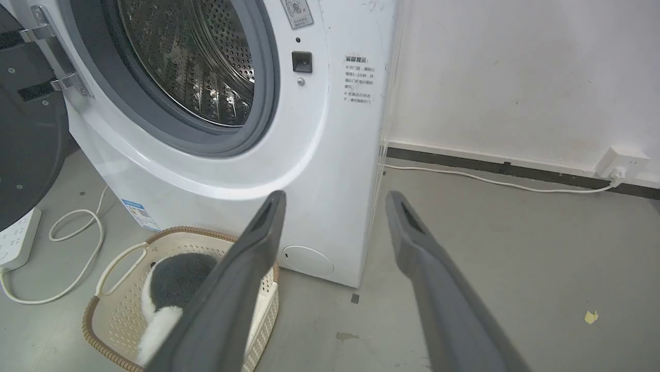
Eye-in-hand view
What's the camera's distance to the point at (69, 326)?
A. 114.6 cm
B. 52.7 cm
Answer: B.
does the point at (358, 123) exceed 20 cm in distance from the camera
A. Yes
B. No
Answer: A.
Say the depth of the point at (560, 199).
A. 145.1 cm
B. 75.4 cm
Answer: B.
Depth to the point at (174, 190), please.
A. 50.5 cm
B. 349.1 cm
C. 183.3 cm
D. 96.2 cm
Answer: A.
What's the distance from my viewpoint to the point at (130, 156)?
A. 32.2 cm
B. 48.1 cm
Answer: B.
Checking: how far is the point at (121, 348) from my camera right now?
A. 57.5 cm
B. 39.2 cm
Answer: B.
